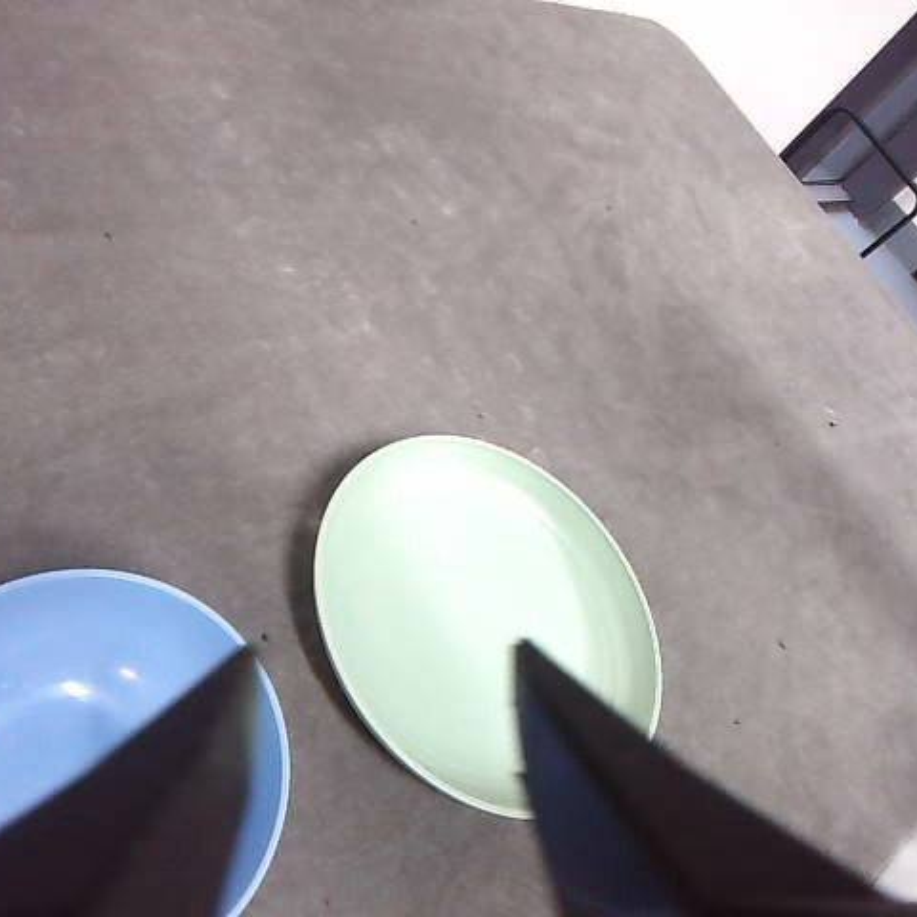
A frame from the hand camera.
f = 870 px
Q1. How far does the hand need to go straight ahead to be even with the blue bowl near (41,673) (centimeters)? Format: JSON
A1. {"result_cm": 17.3}

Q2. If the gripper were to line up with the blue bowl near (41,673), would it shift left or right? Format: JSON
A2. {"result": "left"}

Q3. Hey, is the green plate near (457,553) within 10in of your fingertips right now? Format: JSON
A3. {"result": false}

